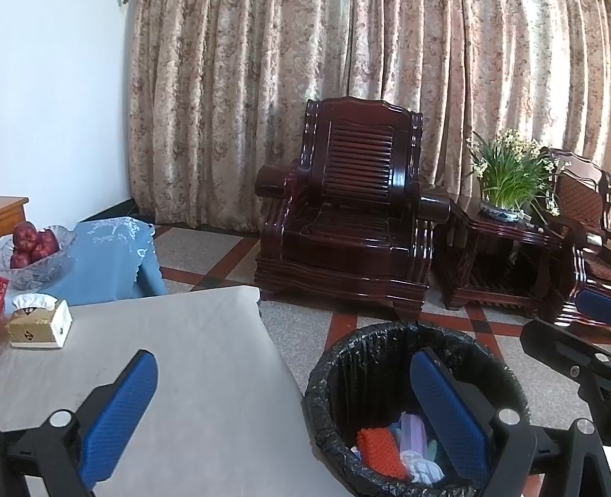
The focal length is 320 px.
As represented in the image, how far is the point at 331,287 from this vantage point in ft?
4.556

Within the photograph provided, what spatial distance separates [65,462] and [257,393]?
1.308 ft

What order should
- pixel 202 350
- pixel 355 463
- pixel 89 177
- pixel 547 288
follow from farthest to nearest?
pixel 89 177
pixel 547 288
pixel 202 350
pixel 355 463

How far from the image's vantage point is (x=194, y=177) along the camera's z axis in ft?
7.042

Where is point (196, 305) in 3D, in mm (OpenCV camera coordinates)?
(-212, 110, 582)

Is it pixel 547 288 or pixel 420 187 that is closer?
pixel 420 187

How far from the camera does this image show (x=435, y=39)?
1557mm

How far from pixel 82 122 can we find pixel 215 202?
1214 millimetres

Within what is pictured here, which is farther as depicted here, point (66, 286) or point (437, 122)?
point (437, 122)

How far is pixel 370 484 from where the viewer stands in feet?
0.847

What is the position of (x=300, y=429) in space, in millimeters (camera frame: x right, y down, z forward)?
(-4, 229, 353)

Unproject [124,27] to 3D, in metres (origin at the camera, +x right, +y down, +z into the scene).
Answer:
(-1.441, -1.852, 1.800)

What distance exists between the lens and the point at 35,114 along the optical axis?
128.7 cm

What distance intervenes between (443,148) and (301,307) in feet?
4.359

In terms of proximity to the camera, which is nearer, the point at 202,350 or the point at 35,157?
the point at 202,350

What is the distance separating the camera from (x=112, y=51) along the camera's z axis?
179.0 cm

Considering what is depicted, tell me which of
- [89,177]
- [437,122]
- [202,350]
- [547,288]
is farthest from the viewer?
[89,177]

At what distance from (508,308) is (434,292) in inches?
19.30

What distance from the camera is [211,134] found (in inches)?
80.95

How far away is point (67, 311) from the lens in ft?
1.515

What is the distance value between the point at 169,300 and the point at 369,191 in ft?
4.638

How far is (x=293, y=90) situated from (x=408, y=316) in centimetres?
151.1

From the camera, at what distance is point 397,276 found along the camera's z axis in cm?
132.3
